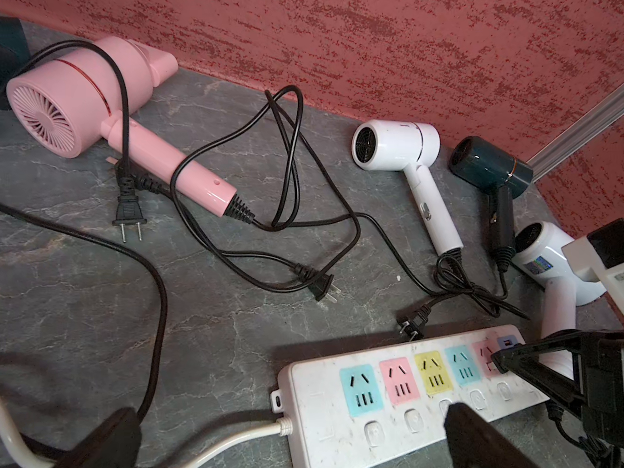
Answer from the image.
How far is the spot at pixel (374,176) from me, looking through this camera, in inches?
18.9 inches
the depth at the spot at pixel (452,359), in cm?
32.1 centimeters
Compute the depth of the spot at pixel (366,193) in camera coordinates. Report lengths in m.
0.451 meters
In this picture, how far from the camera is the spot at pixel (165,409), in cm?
21.8 centimeters
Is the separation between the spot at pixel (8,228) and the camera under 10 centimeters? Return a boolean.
false
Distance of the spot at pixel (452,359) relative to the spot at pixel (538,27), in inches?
19.2 inches
